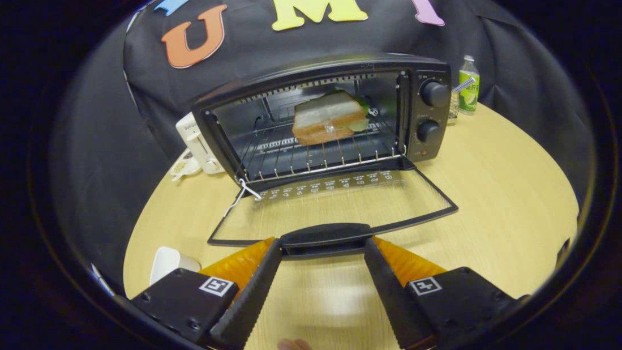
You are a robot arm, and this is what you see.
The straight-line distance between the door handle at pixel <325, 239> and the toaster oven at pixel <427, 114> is 20.5 cm.
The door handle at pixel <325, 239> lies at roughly 13.8 cm from the camera.
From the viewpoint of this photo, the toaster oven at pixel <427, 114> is 18.8 cm away.
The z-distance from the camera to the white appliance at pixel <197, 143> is 32.1 cm.
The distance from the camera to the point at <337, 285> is 15.7 cm.
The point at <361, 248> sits 13.8 cm from the camera.
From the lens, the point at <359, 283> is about 15.3 cm away.
